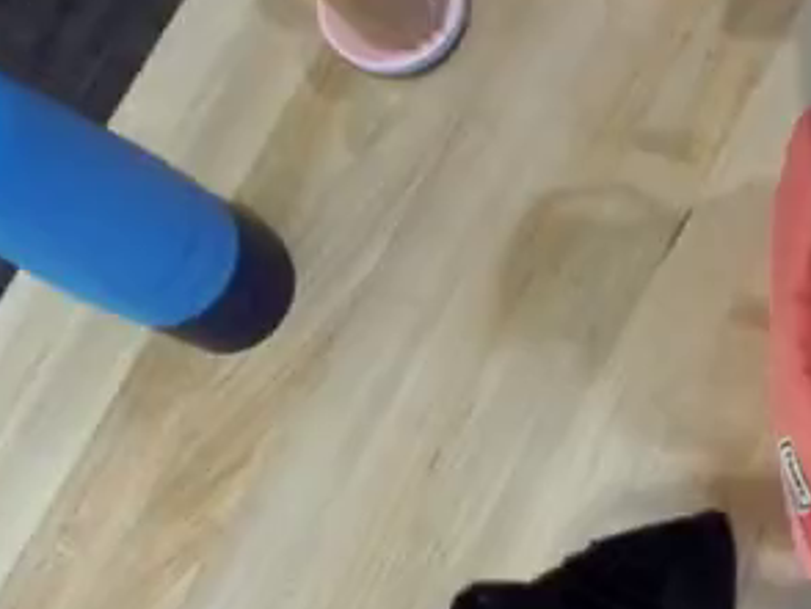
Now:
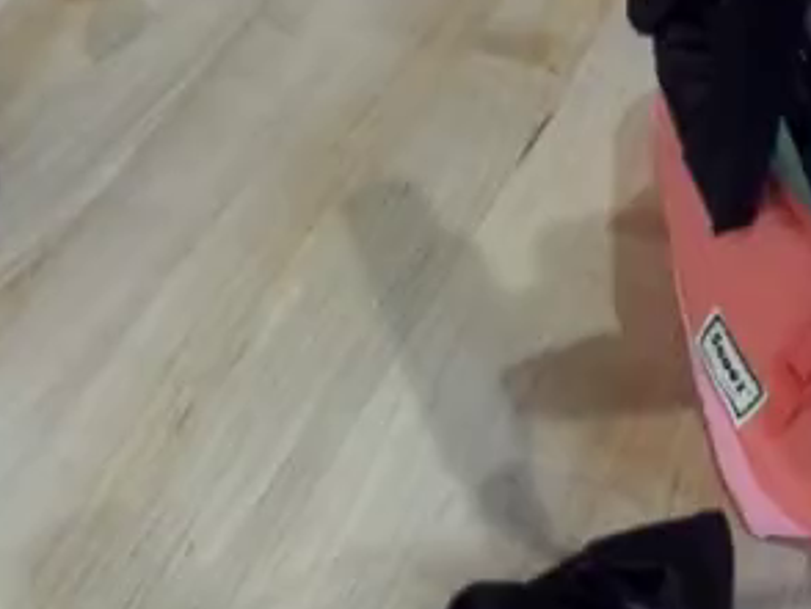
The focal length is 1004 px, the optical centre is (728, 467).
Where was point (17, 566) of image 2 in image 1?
[341, 557]
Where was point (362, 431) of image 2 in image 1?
[550, 476]
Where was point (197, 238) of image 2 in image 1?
[435, 316]
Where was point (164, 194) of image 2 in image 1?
[411, 277]
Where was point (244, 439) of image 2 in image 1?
[473, 478]
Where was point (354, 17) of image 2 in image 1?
[541, 114]
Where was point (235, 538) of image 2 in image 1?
[471, 549]
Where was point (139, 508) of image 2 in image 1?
[410, 523]
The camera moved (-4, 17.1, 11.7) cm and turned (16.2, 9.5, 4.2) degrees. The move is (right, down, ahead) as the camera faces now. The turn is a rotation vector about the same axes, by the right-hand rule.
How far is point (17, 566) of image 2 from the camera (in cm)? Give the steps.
Match in image 1: (341, 557)
Lens distortion: small
With the camera's turn undone = (341, 557) rotated by (-16.2, -9.5, -4.2) degrees = (114, 922)
Parallax in y = 922 - 566 = 356 px
Pixels from centre = 922 - 467 = 455 px
Depth = (focal length · move down - pixels from centre · move ahead) / parallax = (1004 · 17.1 - 455 · 11.7) / 356 = (17168.4 - 5323.5) / 356 = 11844.9 / 356 = 33.3 cm
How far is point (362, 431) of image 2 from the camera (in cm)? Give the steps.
Match in image 1: (550, 476)
Lens distortion: small
With the camera's turn undone = (550, 476) rotated by (-16.2, -9.5, -4.2) degrees = (370, 797)
Parallax in y = 797 - 431 = 366 px
Pixels from centre = 797 - 467 = 330 px
Depth = (focal length · move down - pixels from centre · move ahead) / parallax = (1004 · 17.1 - 330 · 11.7) / 366 = (17168.4 - 3861) / 366 = 13307.4 / 366 = 36.4 cm
